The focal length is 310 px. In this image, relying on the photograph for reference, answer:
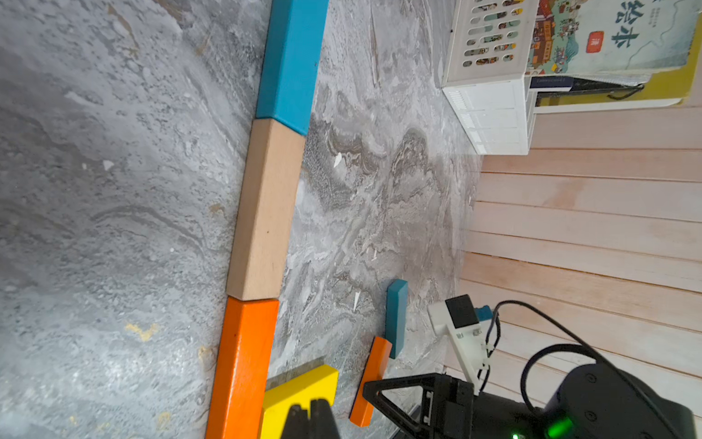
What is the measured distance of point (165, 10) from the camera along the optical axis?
11.8cm

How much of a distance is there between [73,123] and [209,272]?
81 millimetres

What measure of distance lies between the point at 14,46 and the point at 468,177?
674 millimetres

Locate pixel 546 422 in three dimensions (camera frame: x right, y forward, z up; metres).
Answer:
(0.156, 0.264, -0.155)

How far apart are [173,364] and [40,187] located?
3.59 inches

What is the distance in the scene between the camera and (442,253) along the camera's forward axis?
1.879 feet

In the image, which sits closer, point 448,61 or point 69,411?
point 69,411

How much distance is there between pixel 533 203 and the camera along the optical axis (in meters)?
0.760

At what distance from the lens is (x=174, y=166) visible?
127mm

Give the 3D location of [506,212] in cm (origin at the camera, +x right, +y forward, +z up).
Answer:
(35.5, 77.8, 1.1)

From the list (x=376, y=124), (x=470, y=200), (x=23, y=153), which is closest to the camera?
(x=23, y=153)

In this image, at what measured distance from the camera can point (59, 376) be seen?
3.76 inches

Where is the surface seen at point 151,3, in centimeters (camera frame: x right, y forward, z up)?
(-7.7, 11.3, 7.7)

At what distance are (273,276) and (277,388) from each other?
8.6cm

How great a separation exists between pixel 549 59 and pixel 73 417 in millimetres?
546

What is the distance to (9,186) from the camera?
8.1 centimetres

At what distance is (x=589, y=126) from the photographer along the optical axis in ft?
2.415

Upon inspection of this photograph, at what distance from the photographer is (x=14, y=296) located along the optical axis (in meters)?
0.084

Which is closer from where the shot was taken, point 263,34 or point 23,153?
point 23,153

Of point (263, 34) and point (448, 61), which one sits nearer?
point (263, 34)

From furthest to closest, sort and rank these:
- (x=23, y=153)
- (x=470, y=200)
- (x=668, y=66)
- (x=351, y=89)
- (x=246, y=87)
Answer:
1. (x=470, y=200)
2. (x=668, y=66)
3. (x=351, y=89)
4. (x=246, y=87)
5. (x=23, y=153)

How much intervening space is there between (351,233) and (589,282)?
2.148 feet

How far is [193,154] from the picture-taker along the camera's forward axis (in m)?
0.134
